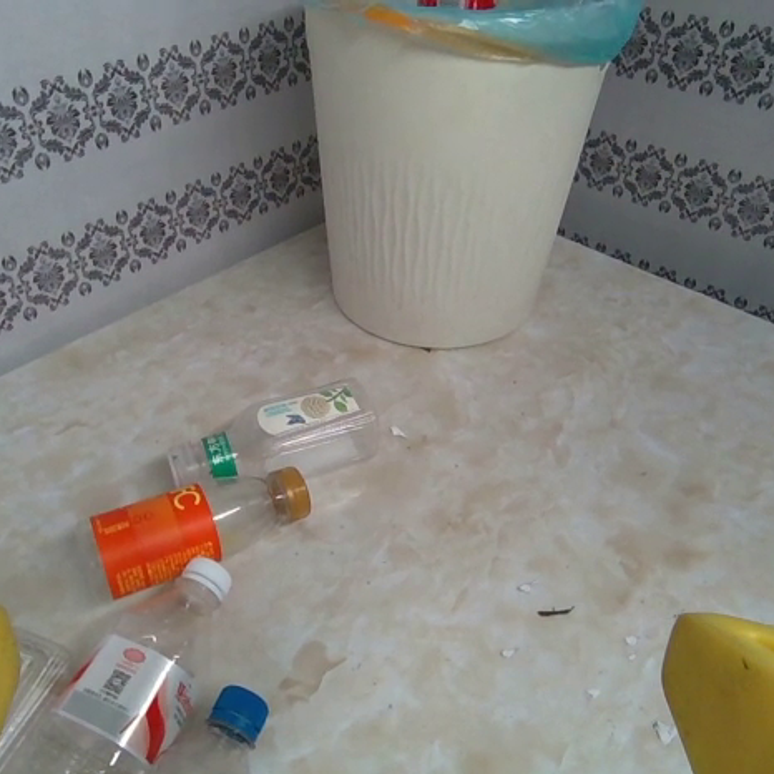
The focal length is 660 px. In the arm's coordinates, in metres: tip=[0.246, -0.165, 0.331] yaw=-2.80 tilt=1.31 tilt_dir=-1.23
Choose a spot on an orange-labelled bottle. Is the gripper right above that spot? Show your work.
Orange-labelled bottle: at (155, 540)
Spot straight below the gripper: below the image
Error right in the image ≈ -0.121 m
Error up in the image ≈ 0.212 m
Image right, in the arm's axes = (cos(yaw), sin(yaw)) = (cos(-2.80), sin(-2.80)) = (-0.942, -0.335)
Image up, in the arm's axes = (-sin(yaw), cos(yaw)) = (0.335, -0.942)
Move = error right · image right + error up · image up = -0.121 · (-0.942, -0.335) + 0.212 · (0.335, -0.942) = (0.185, -0.159) m
Goal = tip + move = (0.246, -0.165) + (0.185, -0.159) = (0.431, -0.324) m
Distance to move = √(0.185² + (-0.159)²) = 0.244 m
Lined up (within 0.02 m)? 0.244 ≥ 0.02, so no
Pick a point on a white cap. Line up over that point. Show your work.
White cap: at (208, 578)
Spot straight below the gripper: below the image
Error right in the image ≈ -0.084 m
Error up in the image ≈ 0.191 m
Image right, in the arm's axes = (cos(yaw), sin(yaw)) = (cos(-2.80), sin(-2.80)) = (-0.942, -0.335)
Image up, in the arm's axes = (-sin(yaw), cos(yaw)) = (0.335, -0.942)
Move = error right · image right + error up · image up = -0.084 · (-0.942, -0.335) + 0.191 · (0.335, -0.942) = (0.143, -0.152) m
Goal = tip + move = (0.246, -0.165) + (0.143, -0.152) = (0.389, -0.317) m
Distance to move = √(0.143² + (-0.152)²) = 0.209 m
Lined up before moving (within 0.02 m)? 0.209 ≥ 0.02, so no
